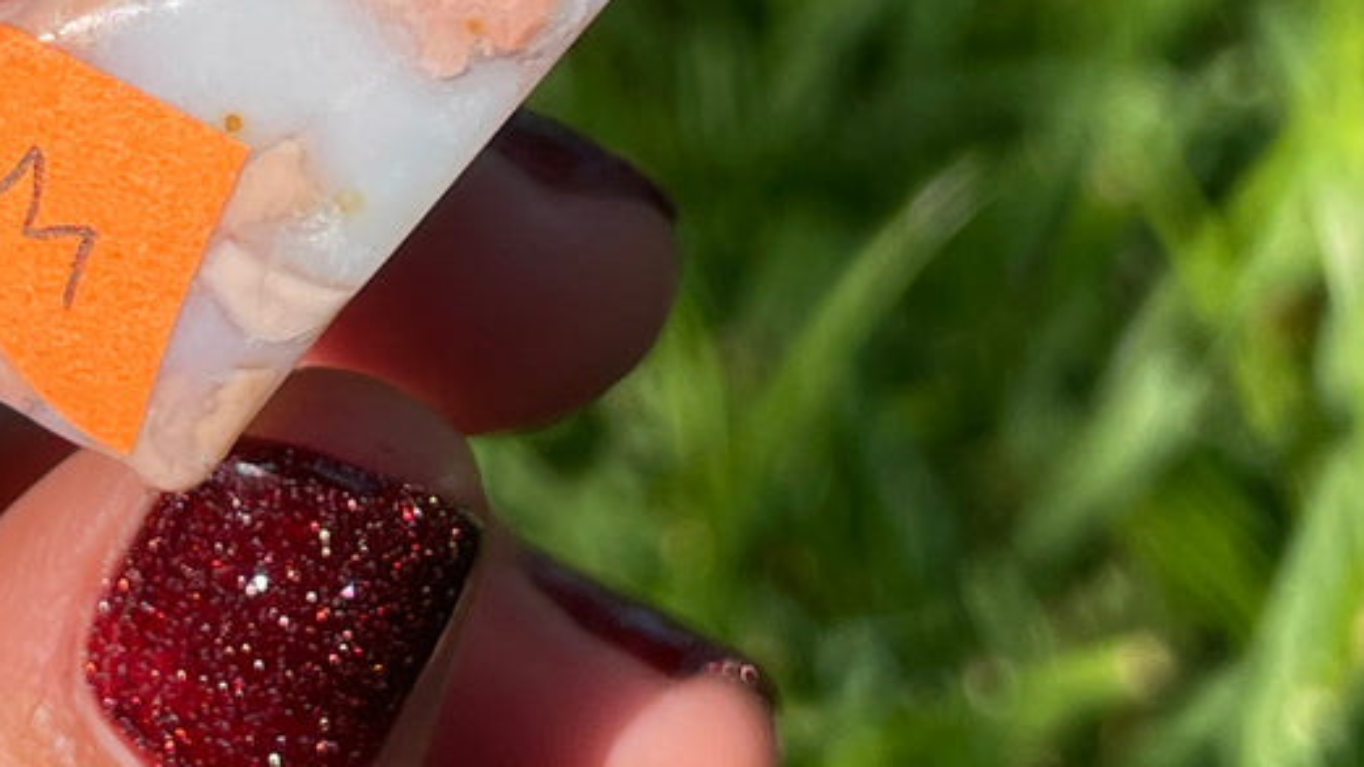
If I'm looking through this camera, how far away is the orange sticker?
around 14.1 centimeters
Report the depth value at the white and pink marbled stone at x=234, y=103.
around 13.9 centimeters
